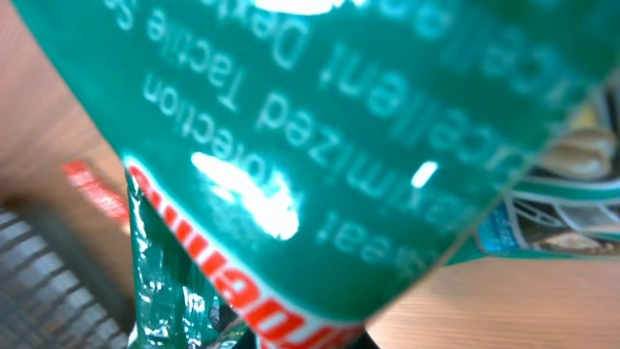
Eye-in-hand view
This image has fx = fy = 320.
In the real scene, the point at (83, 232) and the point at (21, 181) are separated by 11.5cm, point to point.
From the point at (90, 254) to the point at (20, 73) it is 28.8cm.
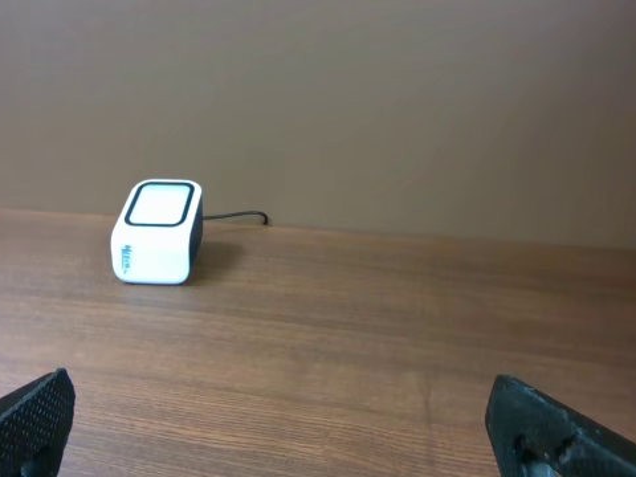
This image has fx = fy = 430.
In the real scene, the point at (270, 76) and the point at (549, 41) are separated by 33.7cm, point to point.
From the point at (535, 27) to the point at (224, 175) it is 43.5cm.
